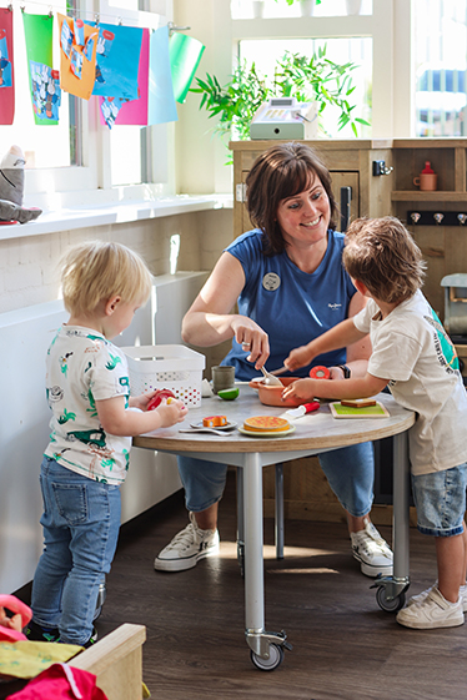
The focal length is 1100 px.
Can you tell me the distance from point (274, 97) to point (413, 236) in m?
0.73

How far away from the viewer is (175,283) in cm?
387

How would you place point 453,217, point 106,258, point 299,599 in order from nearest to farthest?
point 106,258
point 299,599
point 453,217

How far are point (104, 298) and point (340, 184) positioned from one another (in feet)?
4.59

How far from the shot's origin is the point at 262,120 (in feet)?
12.5

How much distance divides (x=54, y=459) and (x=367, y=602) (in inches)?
40.7

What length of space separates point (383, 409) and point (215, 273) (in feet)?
2.49

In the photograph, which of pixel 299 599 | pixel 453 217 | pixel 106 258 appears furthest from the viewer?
pixel 453 217

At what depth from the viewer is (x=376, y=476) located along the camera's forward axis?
374 centimetres

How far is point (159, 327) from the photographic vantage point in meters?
3.73

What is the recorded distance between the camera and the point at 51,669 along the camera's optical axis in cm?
193

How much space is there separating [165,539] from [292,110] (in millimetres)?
1533

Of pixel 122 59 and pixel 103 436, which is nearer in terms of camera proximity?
pixel 103 436

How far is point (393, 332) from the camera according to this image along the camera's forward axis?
271cm

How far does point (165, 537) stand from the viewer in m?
3.68

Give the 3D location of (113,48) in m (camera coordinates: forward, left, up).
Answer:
(3.58, 0.39, 0.98)

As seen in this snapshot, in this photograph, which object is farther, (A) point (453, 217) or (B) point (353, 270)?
(A) point (453, 217)

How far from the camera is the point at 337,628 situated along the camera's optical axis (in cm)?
291

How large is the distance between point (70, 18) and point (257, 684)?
2.04 m

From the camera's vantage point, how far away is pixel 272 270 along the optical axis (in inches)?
129

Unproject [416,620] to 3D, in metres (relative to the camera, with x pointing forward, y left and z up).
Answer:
(2.88, -0.48, -0.71)

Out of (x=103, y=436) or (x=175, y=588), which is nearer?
(x=103, y=436)

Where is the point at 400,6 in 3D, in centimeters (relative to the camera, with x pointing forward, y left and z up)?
(413, -63, 130)
